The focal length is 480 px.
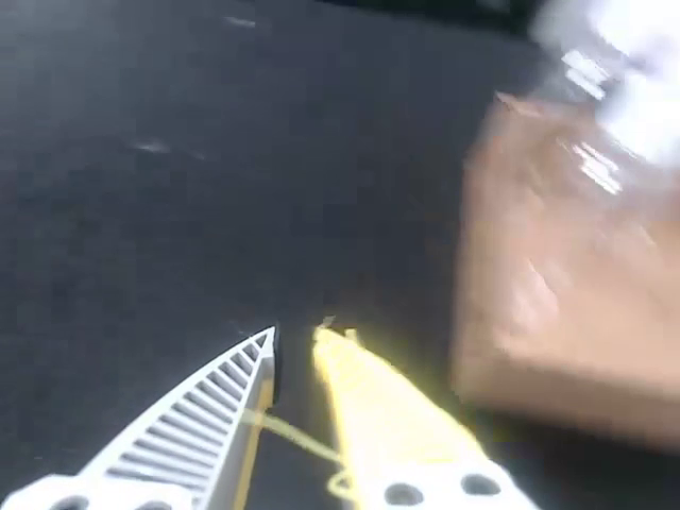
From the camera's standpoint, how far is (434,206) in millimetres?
263

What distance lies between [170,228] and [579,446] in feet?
0.68

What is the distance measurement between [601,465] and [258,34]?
1.069 feet

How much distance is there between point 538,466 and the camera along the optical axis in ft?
0.62

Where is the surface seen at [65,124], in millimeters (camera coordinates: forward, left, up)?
(283, 153, 73)

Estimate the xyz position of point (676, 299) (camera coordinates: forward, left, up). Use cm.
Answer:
(22.8, -16.4, -2.3)

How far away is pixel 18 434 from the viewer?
0.614 feet

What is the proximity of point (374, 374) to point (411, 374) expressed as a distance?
0.344 ft

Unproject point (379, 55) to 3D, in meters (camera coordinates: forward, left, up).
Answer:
(0.341, -0.036, 0.136)

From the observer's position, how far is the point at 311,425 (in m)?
0.20

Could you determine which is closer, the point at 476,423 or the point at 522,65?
the point at 476,423

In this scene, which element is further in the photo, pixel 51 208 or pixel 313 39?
pixel 313 39

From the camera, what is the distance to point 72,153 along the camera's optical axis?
270 mm

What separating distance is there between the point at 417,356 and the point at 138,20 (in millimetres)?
303

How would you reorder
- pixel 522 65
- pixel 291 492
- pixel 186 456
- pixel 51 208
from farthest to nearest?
pixel 522 65 → pixel 51 208 → pixel 291 492 → pixel 186 456

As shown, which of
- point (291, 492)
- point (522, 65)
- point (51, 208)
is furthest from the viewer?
point (522, 65)

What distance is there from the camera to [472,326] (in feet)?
0.68

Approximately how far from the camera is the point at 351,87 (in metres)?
0.32

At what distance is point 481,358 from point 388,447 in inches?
4.53

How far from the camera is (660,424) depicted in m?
0.19

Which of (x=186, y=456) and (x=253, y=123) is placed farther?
(x=253, y=123)

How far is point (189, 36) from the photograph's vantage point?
1.114 ft

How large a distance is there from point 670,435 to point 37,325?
26.9cm
